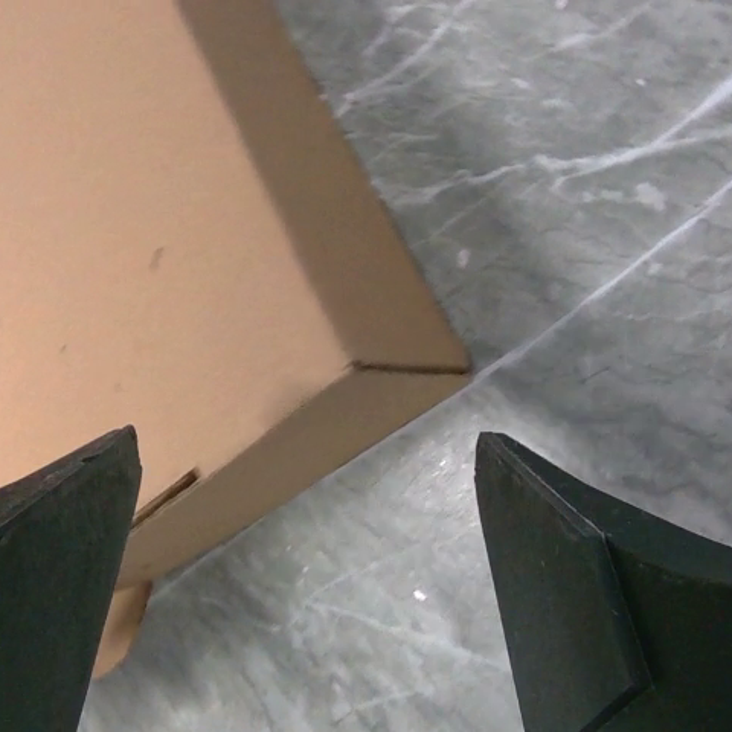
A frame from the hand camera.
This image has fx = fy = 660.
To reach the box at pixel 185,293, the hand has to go left.
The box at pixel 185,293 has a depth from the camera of 19 cm.
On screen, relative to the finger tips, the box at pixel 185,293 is higher.
